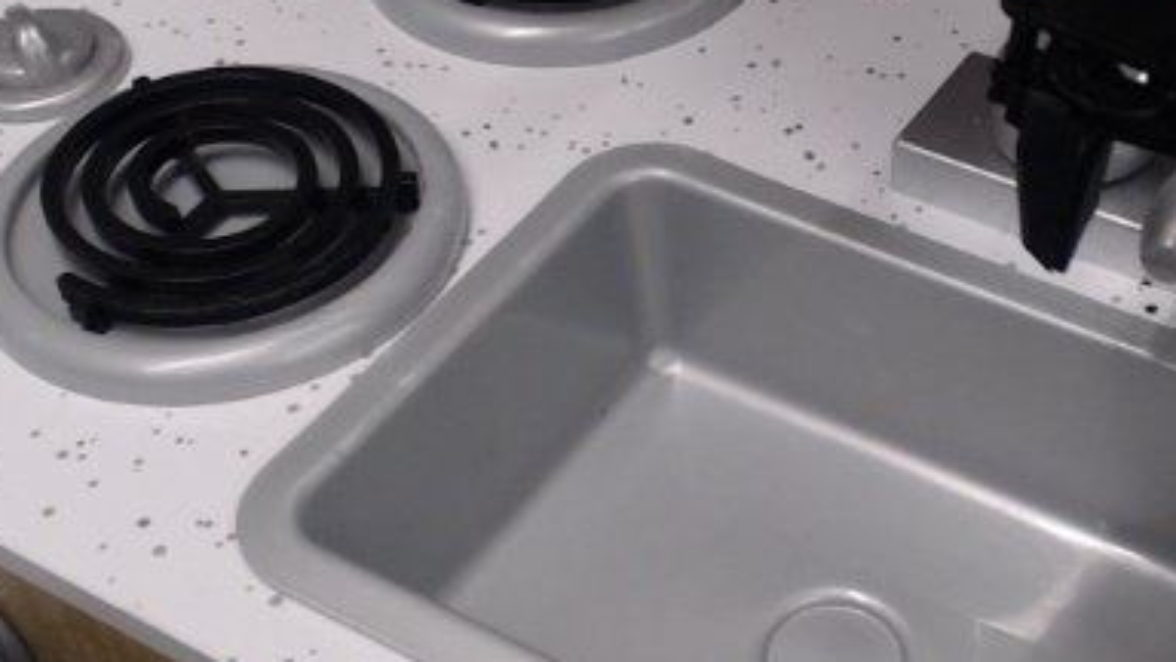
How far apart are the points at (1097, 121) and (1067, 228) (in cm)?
2.7
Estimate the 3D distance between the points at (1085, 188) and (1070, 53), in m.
0.04
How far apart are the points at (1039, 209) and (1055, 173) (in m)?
0.01
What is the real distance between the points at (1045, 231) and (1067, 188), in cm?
1.6
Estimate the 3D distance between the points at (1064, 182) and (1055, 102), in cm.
2.1
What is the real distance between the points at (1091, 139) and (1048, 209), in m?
0.02
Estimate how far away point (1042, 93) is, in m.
0.40
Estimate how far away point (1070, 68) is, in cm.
39.8
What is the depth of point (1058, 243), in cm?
42.5
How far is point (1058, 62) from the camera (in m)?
0.40
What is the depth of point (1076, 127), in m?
0.40
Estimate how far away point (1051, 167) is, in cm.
40.7
